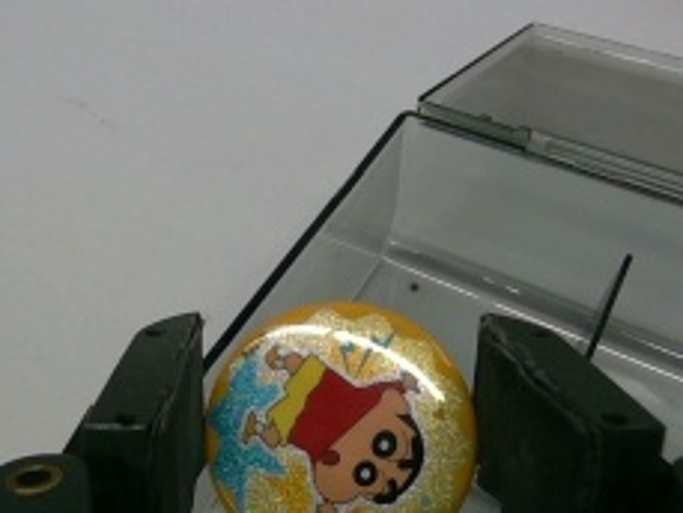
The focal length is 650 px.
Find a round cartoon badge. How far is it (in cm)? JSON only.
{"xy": [341, 427], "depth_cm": 8.5}
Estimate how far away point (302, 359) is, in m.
0.09
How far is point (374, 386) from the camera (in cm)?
8.7
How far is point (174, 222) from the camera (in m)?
0.20
